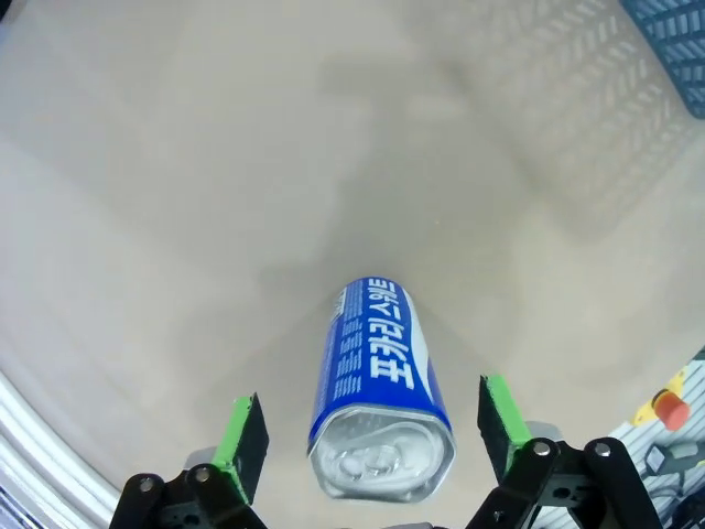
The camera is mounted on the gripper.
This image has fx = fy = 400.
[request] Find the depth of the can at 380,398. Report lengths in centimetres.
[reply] 11.9 centimetres.
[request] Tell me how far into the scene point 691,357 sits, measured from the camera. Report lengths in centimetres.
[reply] 26.4 centimetres.
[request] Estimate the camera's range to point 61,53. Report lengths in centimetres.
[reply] 18.9 centimetres.
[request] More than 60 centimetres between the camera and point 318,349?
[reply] Nope.
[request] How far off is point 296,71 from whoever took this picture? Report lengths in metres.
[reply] 0.202 metres.
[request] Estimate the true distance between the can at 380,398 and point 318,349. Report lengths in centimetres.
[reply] 14.4 centimetres.
